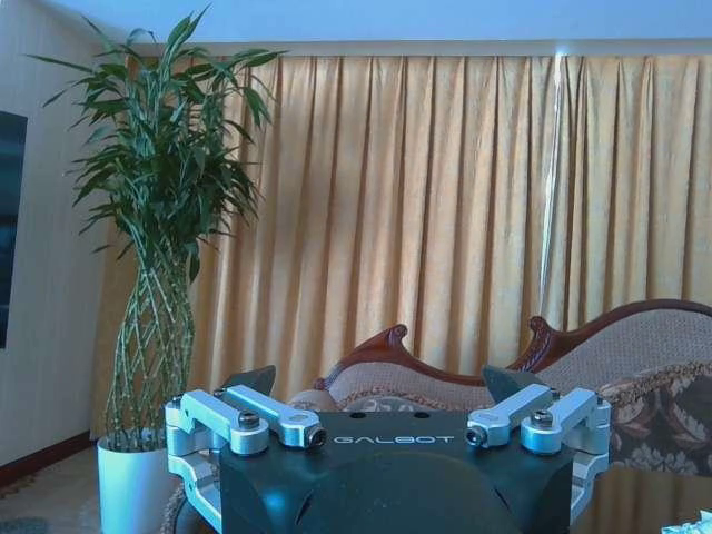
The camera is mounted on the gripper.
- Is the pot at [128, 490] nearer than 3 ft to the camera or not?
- no
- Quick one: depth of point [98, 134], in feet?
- 5.4 ft
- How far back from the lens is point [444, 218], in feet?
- 7.8 ft
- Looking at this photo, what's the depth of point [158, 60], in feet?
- 8.2 ft
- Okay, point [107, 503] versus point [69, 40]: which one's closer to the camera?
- point [107, 503]
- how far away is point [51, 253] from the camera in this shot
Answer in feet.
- 7.4 ft
